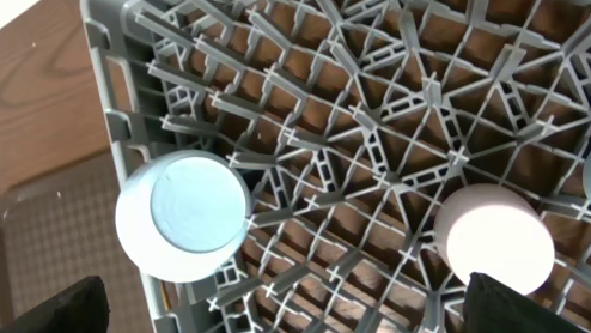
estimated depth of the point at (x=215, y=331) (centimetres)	38.2
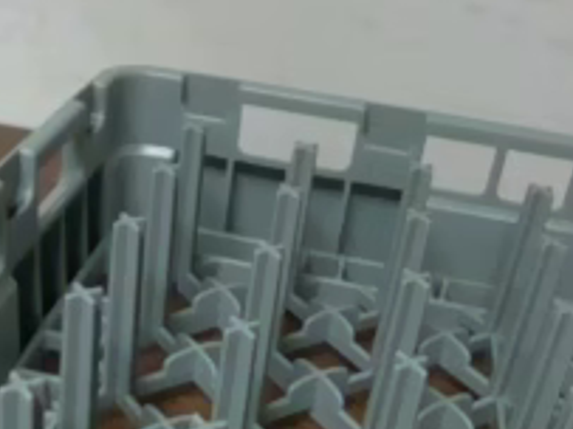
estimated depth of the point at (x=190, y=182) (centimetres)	43.7
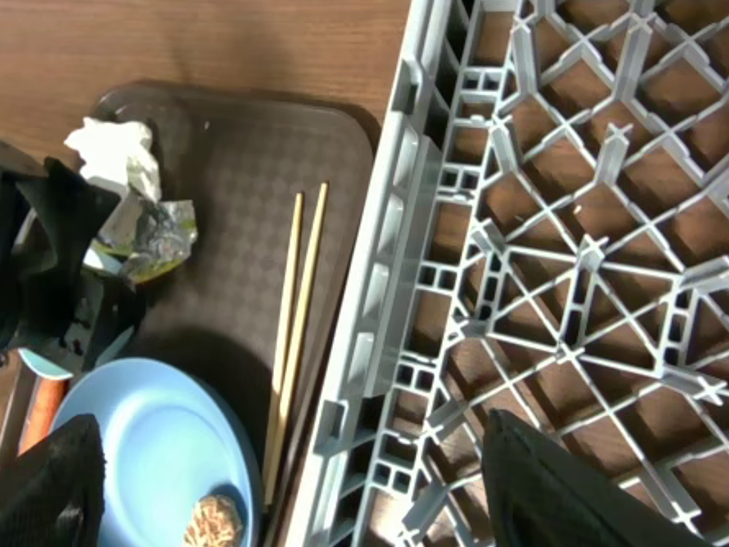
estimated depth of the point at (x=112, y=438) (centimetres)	42.9
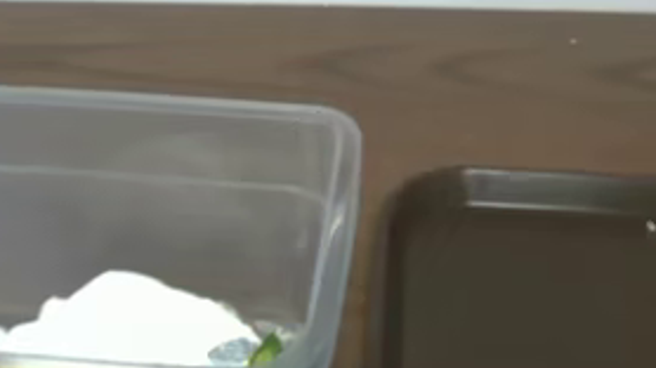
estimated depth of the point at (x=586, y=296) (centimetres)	33.9
